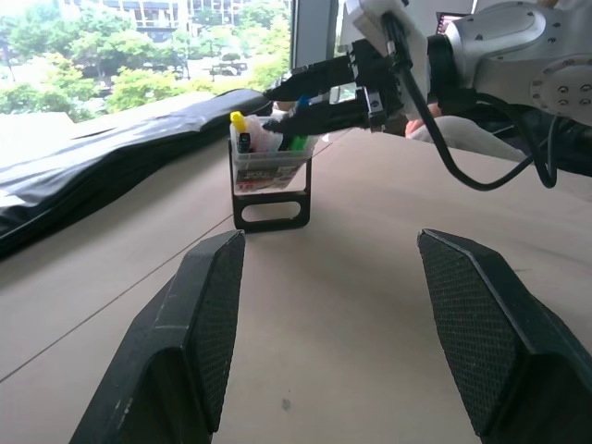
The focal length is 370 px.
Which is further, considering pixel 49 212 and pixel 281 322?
pixel 49 212

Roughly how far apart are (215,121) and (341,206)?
23.7cm

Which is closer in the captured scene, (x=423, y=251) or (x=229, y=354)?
(x=229, y=354)

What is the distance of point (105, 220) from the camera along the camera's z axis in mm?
362

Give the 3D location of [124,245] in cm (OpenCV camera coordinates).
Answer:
(-15.7, 2.0, 33.0)

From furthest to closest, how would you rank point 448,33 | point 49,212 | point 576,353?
point 49,212 > point 448,33 > point 576,353

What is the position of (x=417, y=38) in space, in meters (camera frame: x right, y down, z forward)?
(0.077, -0.118, 0.230)

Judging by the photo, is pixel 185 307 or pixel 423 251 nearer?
pixel 185 307

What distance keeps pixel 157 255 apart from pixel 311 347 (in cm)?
16.2

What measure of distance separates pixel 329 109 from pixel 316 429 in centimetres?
20.8

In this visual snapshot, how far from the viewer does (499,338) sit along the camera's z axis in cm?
6.4

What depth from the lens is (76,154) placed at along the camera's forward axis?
388 mm

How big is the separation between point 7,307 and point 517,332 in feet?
1.04

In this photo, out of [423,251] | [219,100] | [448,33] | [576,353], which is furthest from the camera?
[219,100]

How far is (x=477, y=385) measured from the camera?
0.231ft

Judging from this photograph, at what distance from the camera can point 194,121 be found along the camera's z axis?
498 millimetres

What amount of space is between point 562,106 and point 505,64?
49 millimetres

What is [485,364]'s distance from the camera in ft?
0.22

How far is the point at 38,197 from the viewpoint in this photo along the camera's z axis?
1.043 ft

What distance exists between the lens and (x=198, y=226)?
1.190 ft

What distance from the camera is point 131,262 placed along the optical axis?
1.022 feet

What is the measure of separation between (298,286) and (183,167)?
258 mm

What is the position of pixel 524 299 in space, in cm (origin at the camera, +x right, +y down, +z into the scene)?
(4.1, 1.4, 6.5)
